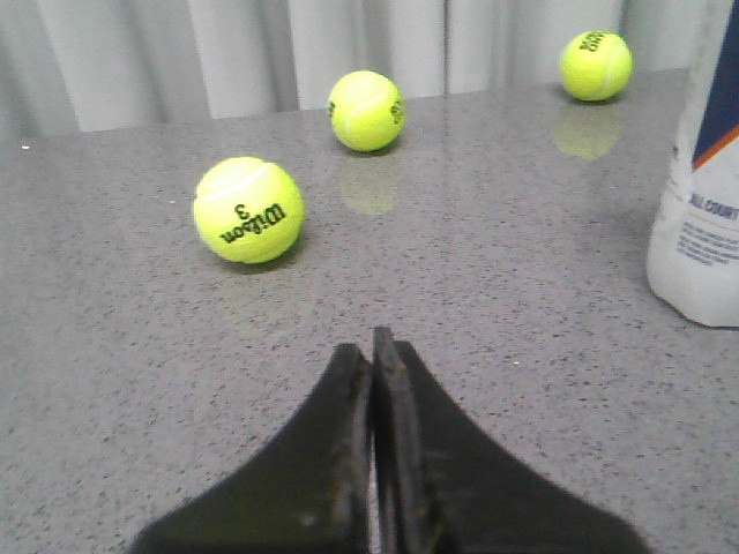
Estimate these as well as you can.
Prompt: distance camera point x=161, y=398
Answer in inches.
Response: 11

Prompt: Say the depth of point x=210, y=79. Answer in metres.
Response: 0.59

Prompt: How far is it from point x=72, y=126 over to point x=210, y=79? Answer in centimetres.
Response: 16

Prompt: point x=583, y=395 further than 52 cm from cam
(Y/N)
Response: N.

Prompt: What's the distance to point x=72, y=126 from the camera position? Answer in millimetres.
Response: 602

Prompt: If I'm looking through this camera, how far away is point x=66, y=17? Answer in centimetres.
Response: 53

